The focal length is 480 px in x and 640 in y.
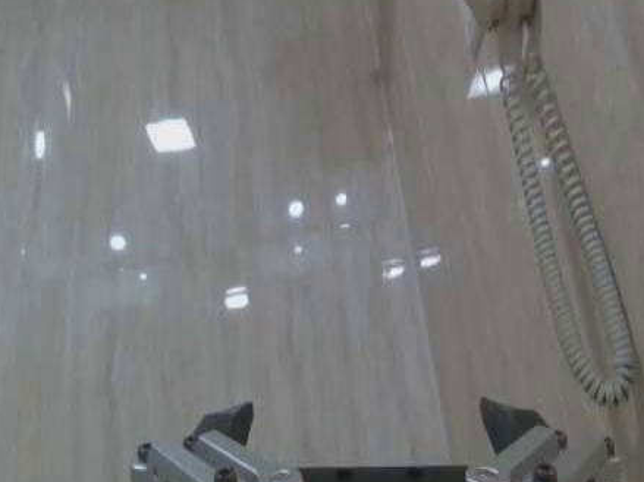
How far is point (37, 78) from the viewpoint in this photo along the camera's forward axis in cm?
120.2

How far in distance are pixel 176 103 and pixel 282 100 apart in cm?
25.3

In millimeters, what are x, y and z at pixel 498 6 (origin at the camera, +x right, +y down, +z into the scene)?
(170, -169, 454)

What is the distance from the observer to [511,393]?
0.549 metres

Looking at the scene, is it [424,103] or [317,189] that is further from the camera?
[317,189]

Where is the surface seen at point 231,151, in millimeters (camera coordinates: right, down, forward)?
(-210, -153, 1125)

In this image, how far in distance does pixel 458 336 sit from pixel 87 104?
959 mm

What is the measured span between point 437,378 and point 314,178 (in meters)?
0.440

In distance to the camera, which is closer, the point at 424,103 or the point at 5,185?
the point at 424,103

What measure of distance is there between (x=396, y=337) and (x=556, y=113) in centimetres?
61.2

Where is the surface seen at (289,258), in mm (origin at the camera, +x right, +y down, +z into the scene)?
(-68, 31, 1026)

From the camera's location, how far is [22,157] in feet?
3.676

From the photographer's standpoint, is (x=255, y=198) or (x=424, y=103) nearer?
(x=424, y=103)

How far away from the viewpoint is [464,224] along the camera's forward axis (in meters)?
0.667

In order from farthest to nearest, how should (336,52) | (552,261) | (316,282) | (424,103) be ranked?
(336,52), (316,282), (424,103), (552,261)

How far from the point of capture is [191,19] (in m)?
1.270

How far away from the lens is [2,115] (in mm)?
1163

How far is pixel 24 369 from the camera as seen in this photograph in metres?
0.944

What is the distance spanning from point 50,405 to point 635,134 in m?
0.996

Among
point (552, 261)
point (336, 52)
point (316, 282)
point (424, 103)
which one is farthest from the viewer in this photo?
point (336, 52)

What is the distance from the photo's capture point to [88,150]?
1127 mm

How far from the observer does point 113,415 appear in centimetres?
91.1

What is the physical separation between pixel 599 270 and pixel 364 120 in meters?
0.844
